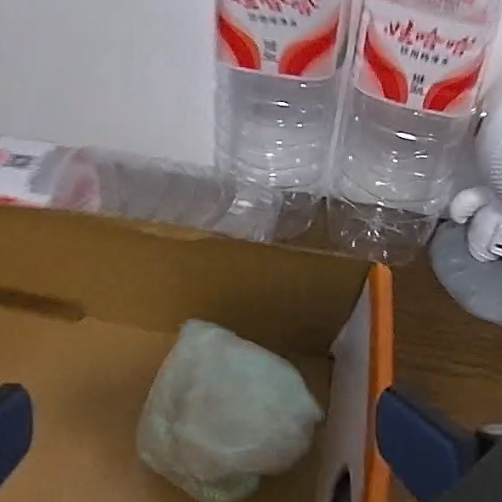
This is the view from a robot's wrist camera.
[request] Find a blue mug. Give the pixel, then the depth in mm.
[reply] I can't tell, because I don't see any blue mug.
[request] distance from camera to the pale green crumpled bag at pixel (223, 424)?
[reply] 221mm.
